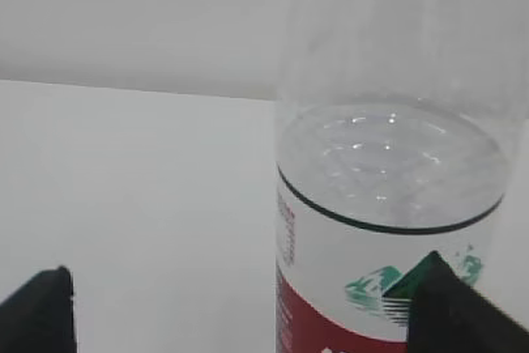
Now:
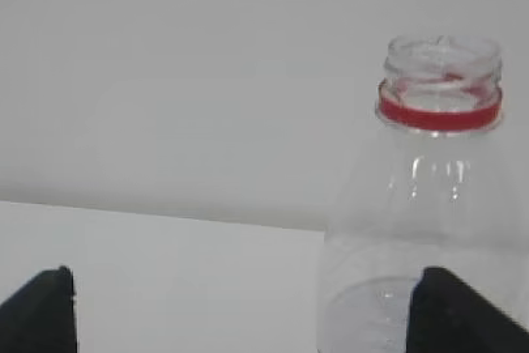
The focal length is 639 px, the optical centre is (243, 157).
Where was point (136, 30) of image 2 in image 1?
out of view
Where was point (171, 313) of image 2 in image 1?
[125, 178]
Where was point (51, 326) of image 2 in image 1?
on the gripper
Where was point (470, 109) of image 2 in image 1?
out of view
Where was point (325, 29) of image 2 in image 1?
out of view
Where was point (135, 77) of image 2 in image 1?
out of view
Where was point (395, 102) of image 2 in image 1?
out of view
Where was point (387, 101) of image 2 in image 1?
out of view
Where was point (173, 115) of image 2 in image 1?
out of view
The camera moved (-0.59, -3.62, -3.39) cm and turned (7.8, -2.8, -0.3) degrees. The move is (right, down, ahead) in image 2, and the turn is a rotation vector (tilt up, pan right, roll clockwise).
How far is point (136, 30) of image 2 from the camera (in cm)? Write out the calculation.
In image 1: out of view, so can't triangulate
Estimated depth ≈ 45.6 cm
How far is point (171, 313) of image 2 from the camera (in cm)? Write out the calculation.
In image 1: (125, 178)
Lens distortion: small
With the camera's turn undone = (125, 178) rotated by (-7.8, 2.8, 0.3) degrees = (155, 265)
Parallax in y = 265 - 313 = -48 px
Pixels from centre = 265 - 157 = 108 px
Depth = (focal length * move down - pixels from centre * move ahead) / parallax = (639 * (-3.62) - 108 * (-3.39)) / (-48) = (-2313.18 - (-366.12)) / (-48) = -1947.06 / (-48) = 40.6 cm
